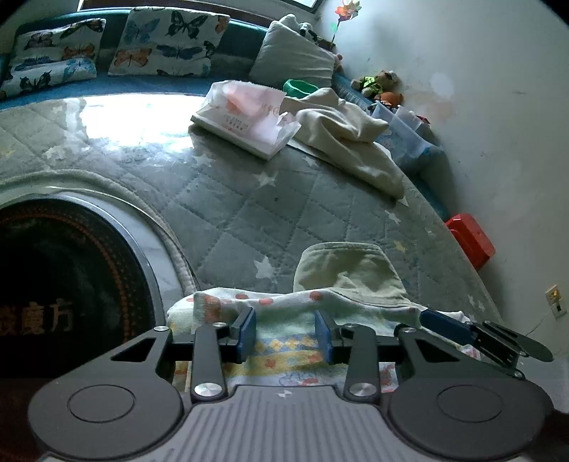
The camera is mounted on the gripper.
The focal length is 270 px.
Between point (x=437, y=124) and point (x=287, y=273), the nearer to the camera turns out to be point (x=287, y=273).
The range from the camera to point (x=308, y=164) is 35.0 centimetres.
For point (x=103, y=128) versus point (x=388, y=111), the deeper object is point (x=388, y=111).
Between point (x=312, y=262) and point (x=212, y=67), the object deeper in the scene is point (x=212, y=67).
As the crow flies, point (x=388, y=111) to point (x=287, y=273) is 149.6 centimetres.
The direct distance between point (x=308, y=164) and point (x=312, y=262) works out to 18.6 centimetres.
